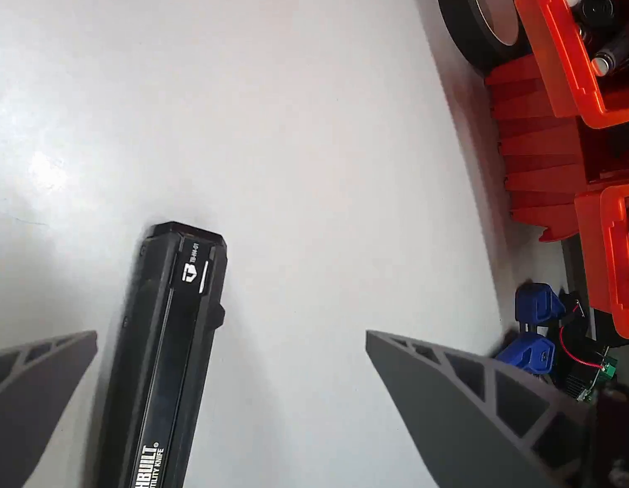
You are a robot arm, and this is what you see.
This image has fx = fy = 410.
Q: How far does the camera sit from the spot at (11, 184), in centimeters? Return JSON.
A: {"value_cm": 14.1}
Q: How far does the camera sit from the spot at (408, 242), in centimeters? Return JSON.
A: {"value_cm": 29.6}
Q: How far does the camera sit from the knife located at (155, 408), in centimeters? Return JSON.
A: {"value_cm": 15.6}
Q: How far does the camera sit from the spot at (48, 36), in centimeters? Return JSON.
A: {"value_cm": 14.9}
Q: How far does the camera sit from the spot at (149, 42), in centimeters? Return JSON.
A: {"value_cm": 17.9}
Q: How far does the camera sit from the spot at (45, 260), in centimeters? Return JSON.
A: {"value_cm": 15.0}
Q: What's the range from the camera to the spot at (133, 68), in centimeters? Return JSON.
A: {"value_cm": 17.4}
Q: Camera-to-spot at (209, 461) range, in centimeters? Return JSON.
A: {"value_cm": 19.8}
